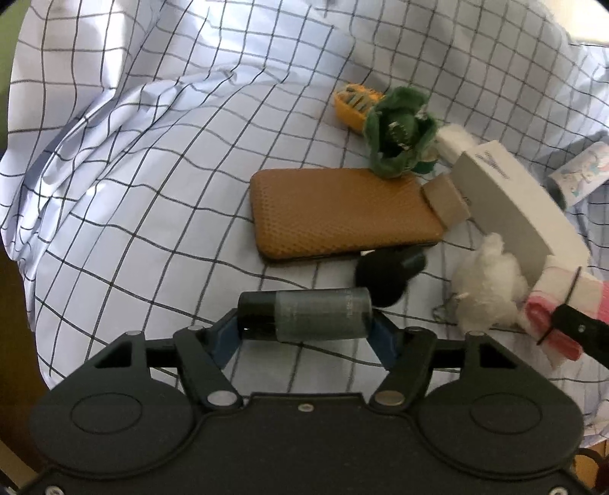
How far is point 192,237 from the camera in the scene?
18.7 cm

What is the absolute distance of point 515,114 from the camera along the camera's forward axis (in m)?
0.306

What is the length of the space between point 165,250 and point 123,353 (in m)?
0.114

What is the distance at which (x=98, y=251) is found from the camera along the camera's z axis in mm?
166

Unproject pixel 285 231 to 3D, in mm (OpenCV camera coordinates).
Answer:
(-14, -11, 183)

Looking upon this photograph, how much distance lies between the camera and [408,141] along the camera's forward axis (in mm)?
203

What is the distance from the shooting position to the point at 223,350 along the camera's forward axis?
0.357 ft

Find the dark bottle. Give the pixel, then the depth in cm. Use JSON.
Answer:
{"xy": [304, 313], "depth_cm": 12.8}

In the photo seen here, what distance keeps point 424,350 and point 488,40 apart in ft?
1.332

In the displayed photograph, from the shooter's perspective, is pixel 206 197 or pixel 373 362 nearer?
pixel 373 362

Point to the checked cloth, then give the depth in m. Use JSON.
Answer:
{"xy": [152, 152], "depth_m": 0.208}

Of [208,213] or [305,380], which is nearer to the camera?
[305,380]

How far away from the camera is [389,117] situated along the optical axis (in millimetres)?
205

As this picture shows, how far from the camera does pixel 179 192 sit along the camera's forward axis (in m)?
0.201

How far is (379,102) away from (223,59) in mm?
230

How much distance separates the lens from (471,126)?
348 millimetres

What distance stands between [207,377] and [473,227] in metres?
0.265

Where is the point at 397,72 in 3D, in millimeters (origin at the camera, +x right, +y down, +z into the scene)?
(123, -240, 320)

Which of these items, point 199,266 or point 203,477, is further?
point 199,266
